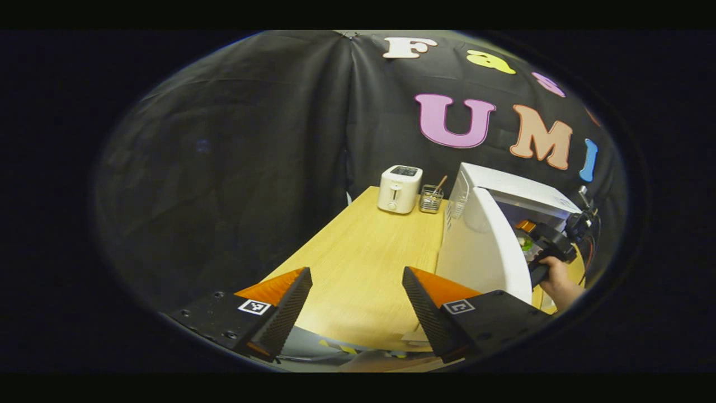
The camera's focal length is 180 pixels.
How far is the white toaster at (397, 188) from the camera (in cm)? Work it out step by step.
Physical size ≈ 12.7 cm
Edges: (380, 185), (418, 192)
Size in pixels = √((418 - 380)² + (192 - 185)²) = 39 px
Distance = focal length × physical size / size in pixels = 180 × 12.7 / 39 = 58.6 cm
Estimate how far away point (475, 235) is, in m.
0.225
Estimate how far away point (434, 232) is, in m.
0.518
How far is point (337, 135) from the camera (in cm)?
68.2
